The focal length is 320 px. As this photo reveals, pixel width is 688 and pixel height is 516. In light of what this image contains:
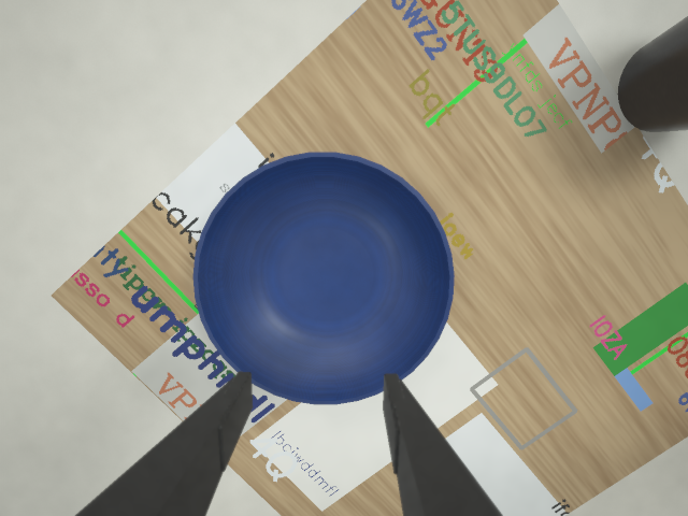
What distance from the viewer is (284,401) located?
0.265 metres

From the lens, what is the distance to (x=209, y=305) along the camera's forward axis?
0.214m

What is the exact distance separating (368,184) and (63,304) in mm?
251

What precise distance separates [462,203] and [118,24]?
0.266 m

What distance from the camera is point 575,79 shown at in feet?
0.727

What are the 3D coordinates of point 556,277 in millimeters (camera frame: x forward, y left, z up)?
(247, -163, -15)

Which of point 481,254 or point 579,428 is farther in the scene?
point 579,428

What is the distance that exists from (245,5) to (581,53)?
0.750 ft

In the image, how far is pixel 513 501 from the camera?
28.3 cm

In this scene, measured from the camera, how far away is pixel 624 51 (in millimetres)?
219

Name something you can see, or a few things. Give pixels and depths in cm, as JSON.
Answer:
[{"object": "bowl", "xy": [324, 277], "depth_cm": 24.2}]

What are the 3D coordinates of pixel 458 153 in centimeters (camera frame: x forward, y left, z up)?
(23.0, -8.2, 7.5)

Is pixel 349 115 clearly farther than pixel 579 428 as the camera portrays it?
No

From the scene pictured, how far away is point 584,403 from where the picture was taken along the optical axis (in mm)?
266

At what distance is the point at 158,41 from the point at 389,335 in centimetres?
25.9

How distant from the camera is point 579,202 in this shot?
237 millimetres

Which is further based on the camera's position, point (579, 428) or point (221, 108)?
point (579, 428)

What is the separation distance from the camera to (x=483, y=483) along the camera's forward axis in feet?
0.916
